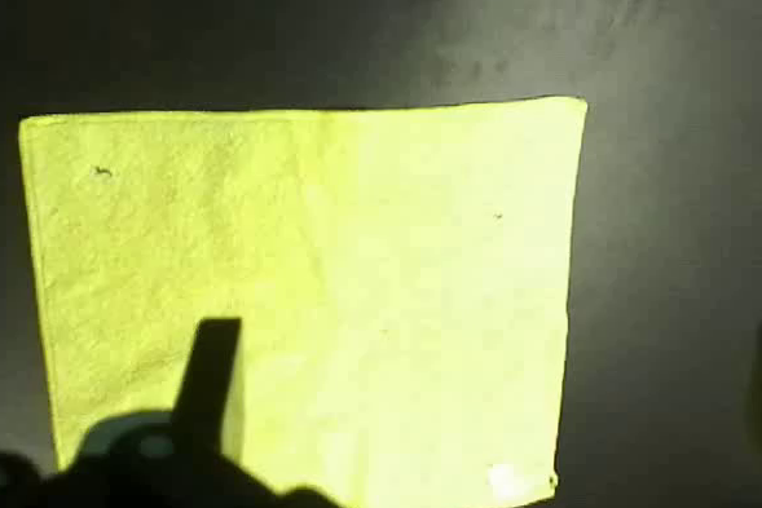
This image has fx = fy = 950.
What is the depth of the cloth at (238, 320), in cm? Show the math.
True size: about 36.1 cm
Edge pixels: (41, 327), (565, 309)
Size in pixels = sqrt((565 - 41)^2 + (327 - 309)^2) = 524 px
Depth = focal length * true size / size in pixels = 950 * 36.1 / 524 = 65.4 cm
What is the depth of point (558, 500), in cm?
74.7
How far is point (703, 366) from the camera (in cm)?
73.9
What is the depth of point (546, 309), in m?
0.680
